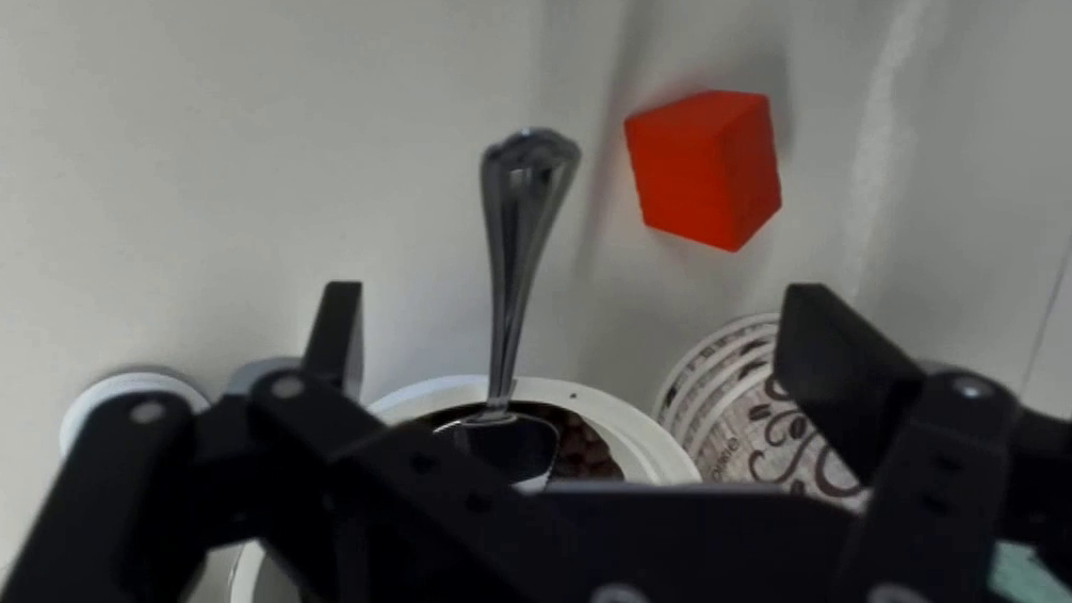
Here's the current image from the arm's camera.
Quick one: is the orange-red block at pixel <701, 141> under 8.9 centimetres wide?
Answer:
yes
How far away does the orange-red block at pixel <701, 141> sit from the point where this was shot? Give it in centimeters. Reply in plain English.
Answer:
Measured from the camera, the orange-red block at pixel <701, 141> is 23.0 centimetres away.
